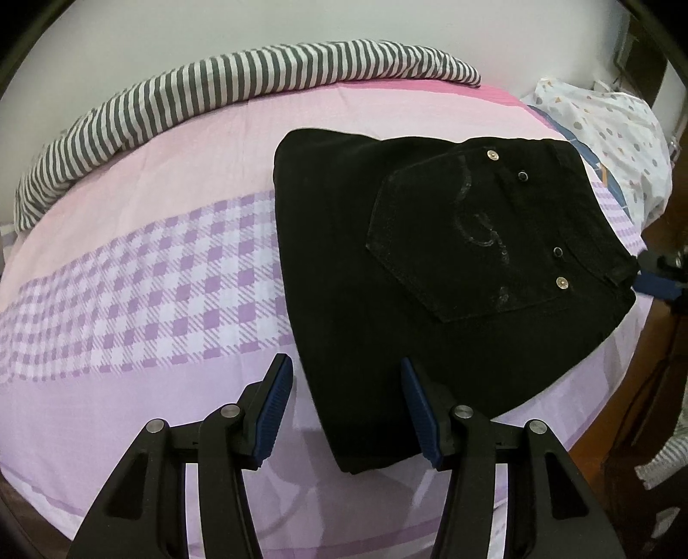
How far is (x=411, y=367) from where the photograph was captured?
10.7 cm

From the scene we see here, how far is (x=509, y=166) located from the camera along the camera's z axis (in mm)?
164

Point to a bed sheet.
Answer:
[128,181]

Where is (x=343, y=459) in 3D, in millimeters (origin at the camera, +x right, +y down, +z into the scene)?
(-1, 85, 114)

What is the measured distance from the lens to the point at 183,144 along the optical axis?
264 millimetres

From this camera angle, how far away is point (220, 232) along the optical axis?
193 mm

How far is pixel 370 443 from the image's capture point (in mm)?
115

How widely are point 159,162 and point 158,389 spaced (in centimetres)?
28.0

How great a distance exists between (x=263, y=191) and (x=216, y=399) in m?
0.17

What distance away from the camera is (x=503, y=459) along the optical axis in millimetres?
60

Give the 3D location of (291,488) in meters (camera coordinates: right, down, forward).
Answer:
(-0.029, 0.107, 0.112)

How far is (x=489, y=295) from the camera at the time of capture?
0.14m

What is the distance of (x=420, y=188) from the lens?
0.540ft

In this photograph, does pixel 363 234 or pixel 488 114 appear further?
pixel 488 114

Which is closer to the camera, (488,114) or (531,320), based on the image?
(531,320)

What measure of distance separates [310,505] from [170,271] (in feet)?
0.62

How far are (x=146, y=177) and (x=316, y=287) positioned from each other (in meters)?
0.28

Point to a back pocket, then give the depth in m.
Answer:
[481,240], 0.152 m

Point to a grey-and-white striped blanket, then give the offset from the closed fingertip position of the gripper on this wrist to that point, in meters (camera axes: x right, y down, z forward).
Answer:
(206, 81), offset (-0.198, -0.332, 0.120)

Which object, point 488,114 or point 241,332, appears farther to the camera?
point 488,114
